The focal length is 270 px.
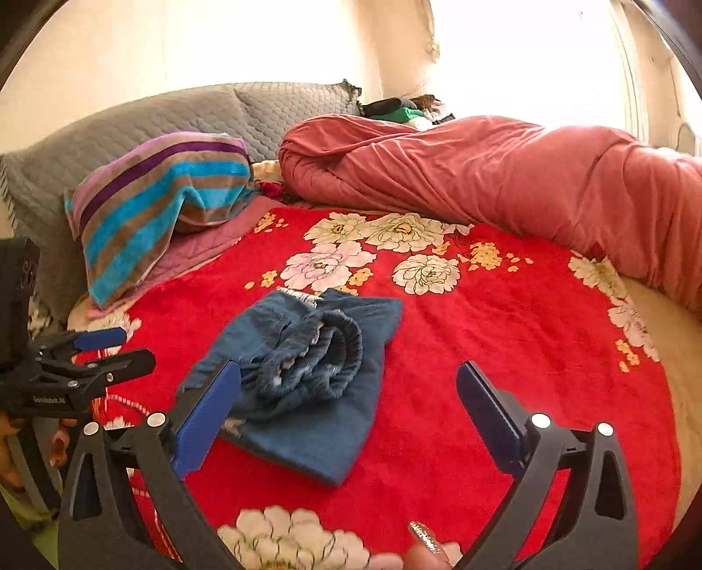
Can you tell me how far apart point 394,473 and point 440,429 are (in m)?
0.057

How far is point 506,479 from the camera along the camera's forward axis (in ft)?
0.479

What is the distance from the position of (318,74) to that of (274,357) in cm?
208.7

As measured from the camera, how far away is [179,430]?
0.062m

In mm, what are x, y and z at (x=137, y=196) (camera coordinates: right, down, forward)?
(-517, -227, 483)

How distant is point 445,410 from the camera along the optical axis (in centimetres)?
22.0

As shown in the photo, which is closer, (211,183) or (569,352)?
(569,352)

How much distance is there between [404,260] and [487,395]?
1.237 ft

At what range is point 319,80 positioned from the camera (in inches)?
59.97

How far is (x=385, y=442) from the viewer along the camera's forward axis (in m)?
0.203

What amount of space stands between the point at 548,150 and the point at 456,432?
1.864 feet

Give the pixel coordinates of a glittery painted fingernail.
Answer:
(423, 537)

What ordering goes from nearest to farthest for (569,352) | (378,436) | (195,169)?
(378,436) < (569,352) < (195,169)

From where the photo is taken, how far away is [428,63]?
1911 mm

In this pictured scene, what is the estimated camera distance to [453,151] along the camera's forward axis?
555mm

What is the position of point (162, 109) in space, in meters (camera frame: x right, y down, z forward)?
(-0.707, -0.683, 0.671)

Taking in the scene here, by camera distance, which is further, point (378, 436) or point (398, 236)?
point (398, 236)

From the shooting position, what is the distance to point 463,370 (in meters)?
0.103
